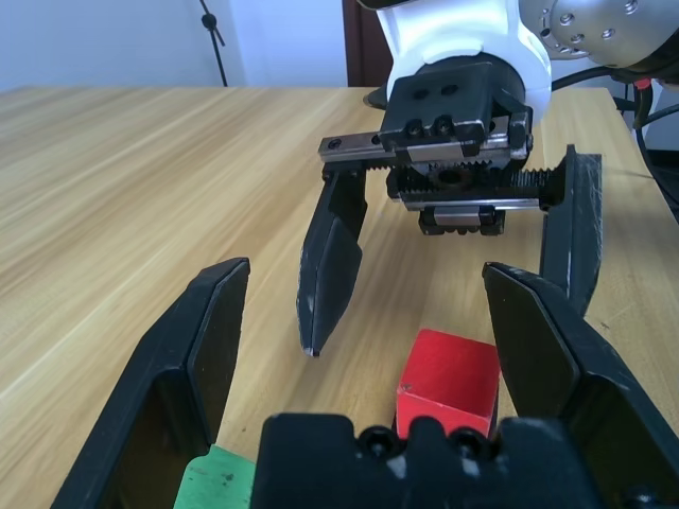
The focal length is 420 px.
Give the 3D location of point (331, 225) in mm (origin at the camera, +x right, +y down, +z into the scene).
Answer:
(-3, -13, 169)

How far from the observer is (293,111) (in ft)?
2.140

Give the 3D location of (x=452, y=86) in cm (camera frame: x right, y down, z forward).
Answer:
(4.2, -6.2, 15.2)

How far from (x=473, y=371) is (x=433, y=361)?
1.9cm

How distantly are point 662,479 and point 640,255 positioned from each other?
1.019ft

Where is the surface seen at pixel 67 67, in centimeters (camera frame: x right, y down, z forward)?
(-94.5, -66.1, 145.5)

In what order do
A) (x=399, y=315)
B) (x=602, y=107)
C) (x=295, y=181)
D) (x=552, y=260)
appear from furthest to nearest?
(x=602, y=107) > (x=295, y=181) > (x=399, y=315) > (x=552, y=260)

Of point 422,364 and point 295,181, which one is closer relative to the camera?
point 422,364

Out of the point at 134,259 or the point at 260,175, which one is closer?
the point at 134,259

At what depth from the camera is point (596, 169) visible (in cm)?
14.0

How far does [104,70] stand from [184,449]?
74.26 inches

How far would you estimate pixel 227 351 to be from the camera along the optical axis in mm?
101

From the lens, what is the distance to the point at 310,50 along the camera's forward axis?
7.591 feet

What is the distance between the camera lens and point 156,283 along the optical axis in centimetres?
33.2

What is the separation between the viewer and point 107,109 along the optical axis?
0.764m

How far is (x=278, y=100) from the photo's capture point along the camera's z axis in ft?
2.345

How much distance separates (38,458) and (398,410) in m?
0.191

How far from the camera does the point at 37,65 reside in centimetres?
136.0

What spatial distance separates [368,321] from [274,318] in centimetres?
6.5

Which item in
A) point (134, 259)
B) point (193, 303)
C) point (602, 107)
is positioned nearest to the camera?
point (193, 303)

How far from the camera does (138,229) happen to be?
40.3 centimetres

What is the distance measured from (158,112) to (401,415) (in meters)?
0.702

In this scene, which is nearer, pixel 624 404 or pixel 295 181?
pixel 624 404
